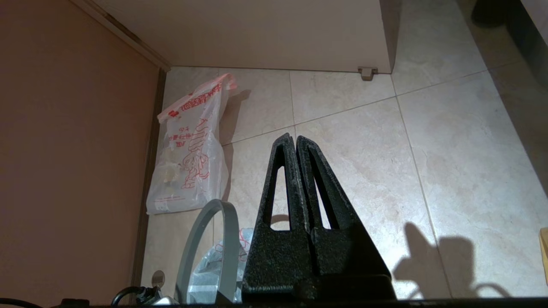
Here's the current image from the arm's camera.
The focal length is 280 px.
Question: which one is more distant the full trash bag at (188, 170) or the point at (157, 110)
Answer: the point at (157, 110)

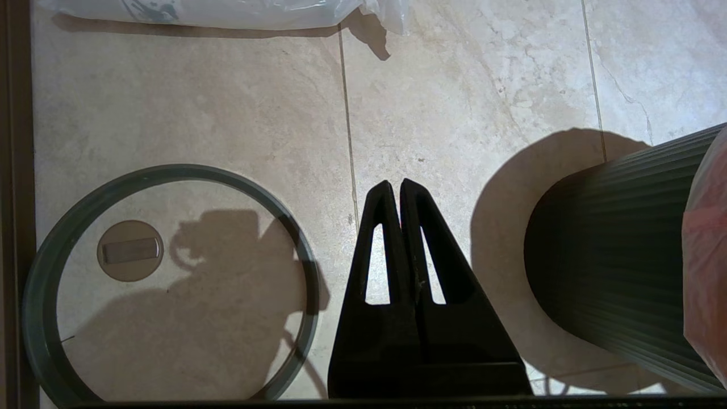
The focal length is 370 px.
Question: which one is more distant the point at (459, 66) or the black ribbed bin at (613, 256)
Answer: the point at (459, 66)

